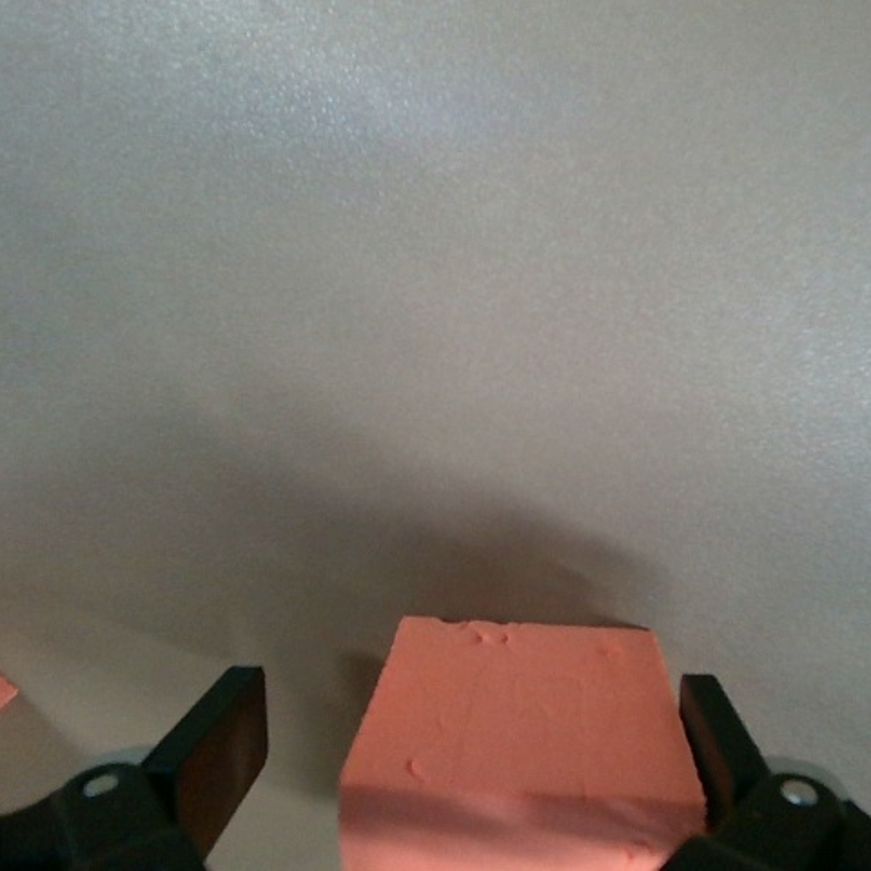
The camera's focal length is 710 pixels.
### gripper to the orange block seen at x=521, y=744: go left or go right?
Right.

